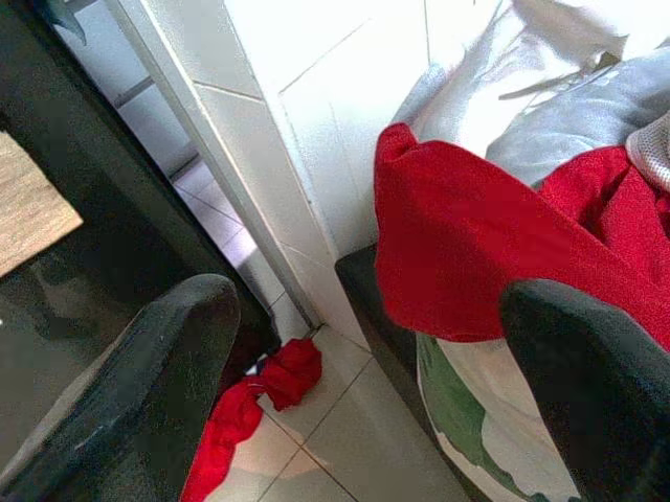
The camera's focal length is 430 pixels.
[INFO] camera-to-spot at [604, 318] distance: 7.2 cm
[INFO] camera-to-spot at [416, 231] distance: 16.6 cm
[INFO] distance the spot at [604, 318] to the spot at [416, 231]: 9.7 cm
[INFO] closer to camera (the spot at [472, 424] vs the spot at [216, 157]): the spot at [472, 424]
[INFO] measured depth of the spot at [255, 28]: 34.4 cm
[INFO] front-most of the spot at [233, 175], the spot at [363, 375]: the spot at [233, 175]
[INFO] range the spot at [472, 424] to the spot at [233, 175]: 44.8 cm
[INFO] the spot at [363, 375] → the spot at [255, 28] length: 65.4 cm
